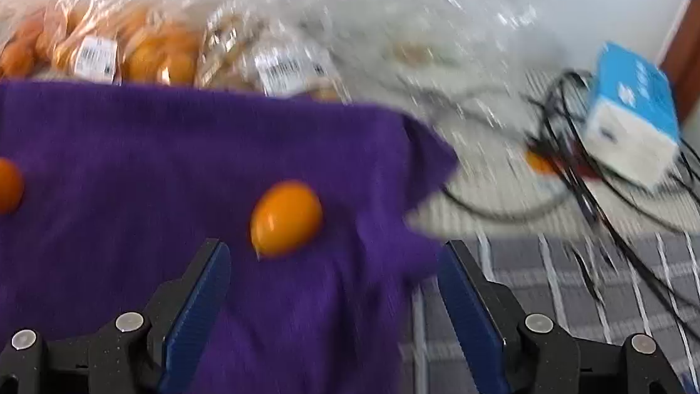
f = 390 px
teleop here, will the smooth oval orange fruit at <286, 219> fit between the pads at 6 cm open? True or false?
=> True.
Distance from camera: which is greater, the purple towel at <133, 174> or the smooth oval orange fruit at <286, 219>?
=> purple towel
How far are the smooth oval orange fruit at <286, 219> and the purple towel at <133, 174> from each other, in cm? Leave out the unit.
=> 11.6
